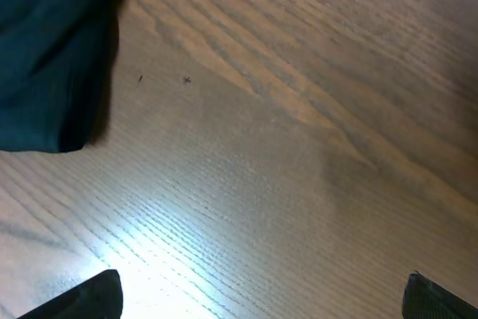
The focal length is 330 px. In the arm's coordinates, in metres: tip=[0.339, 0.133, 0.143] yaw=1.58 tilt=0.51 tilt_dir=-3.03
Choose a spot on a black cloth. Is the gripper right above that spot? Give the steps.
Black cloth: pixel (28, 46)
Going straight down, the gripper lands at: (274, 240)
Offset right in the picture ≈ -0.197 m
Offset up in the picture ≈ 0.151 m
Picture right, in the arm's axes = (cos(yaw), sin(yaw)) = (cos(1.58), sin(1.58)) = (-0.009, 1.000)
Picture up, in the arm's axes = (-sin(yaw), cos(yaw)) = (-1.000, -0.009)
Move = offset right · picture right + offset up · picture up = -0.197 · (-0.009, 1.000) + 0.151 · (-1.000, -0.009) = (-0.149, -0.198) m
Goal = tip + move = (0.339, 0.133) + (-0.149, -0.198) = (0.190, -0.065) m
Distance to move = √((-0.149)² + (-0.198)²) = 0.248 m
Lined up (within 0.02 m)? 0.248 ≥ 0.02, so no
